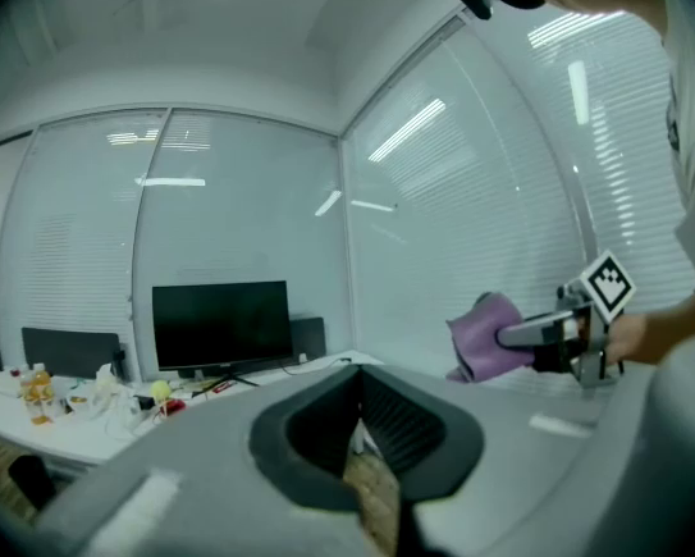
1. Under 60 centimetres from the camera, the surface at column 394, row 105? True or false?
false
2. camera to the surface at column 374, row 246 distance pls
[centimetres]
110.8 centimetres
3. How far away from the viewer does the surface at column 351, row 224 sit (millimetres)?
1300 millimetres
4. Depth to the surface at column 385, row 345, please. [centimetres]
105.3 centimetres
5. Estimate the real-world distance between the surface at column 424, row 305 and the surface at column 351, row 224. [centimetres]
75.2 centimetres
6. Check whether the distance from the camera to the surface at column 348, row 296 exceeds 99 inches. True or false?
false
